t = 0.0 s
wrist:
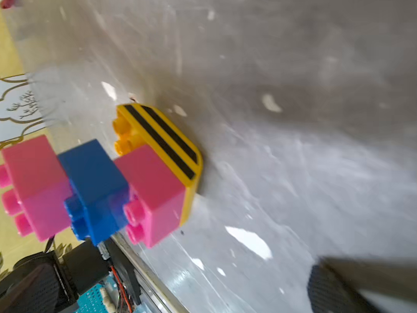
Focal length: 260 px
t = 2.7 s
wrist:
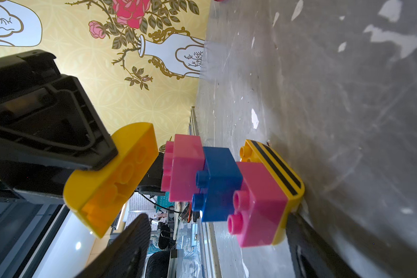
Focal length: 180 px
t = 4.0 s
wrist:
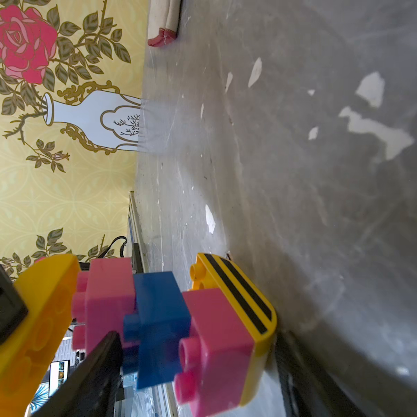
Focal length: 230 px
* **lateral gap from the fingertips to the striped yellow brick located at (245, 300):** Right 18 millimetres.
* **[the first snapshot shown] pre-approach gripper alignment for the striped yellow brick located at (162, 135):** Left 9 millimetres and up 28 millimetres.
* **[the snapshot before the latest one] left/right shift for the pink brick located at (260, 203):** Right 20 millimetres.
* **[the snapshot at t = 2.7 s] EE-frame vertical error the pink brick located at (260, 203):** Up 21 millimetres.
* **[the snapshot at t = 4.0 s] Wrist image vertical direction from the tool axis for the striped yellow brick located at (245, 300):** Up.
